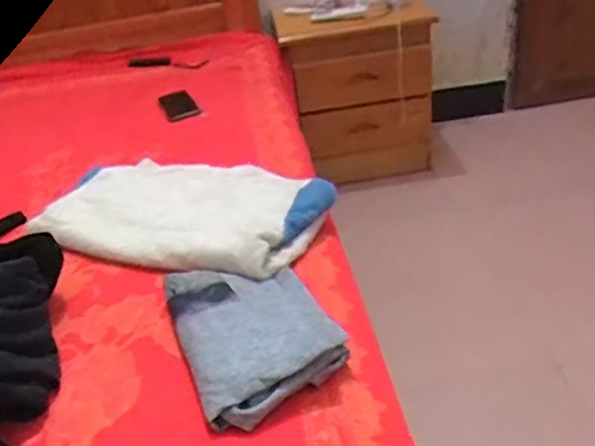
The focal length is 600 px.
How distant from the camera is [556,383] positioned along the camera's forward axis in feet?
4.793

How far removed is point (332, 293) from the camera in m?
0.753

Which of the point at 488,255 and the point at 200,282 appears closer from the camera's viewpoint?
the point at 200,282

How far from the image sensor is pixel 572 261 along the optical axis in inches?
65.17

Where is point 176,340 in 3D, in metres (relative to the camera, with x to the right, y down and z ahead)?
(-0.143, 0.139, 0.705)

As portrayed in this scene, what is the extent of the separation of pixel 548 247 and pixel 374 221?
0.511 metres

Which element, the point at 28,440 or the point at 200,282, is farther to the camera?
the point at 200,282

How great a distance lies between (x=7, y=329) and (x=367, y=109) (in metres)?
1.201

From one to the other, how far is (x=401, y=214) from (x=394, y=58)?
1.539 ft

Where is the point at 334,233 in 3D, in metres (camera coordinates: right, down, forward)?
(0.057, 0.017, 0.917)

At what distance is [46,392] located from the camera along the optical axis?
654 mm

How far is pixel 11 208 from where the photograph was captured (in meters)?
1.096

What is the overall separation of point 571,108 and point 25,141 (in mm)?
1728

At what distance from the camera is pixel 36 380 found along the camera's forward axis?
64.8cm

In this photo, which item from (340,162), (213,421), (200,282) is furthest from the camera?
(340,162)

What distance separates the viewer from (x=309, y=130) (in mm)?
1736

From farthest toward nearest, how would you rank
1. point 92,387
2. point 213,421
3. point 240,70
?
point 240,70, point 92,387, point 213,421

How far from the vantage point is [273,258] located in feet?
2.601

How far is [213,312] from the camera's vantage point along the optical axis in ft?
2.278

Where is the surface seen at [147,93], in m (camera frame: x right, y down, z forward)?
(-0.401, -0.347, 1.590)

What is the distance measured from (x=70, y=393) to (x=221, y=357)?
0.185 m

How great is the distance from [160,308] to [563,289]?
123.3cm
